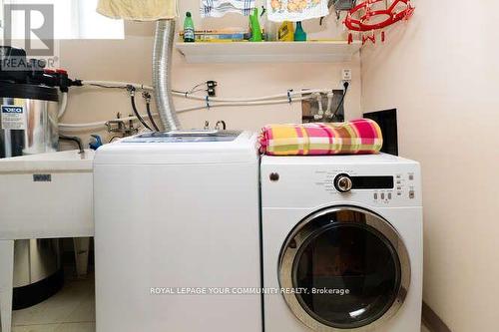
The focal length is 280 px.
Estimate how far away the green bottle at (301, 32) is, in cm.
189.5
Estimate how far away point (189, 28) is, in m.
1.838
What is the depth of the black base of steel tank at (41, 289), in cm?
161.4
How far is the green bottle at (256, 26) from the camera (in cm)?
188.0
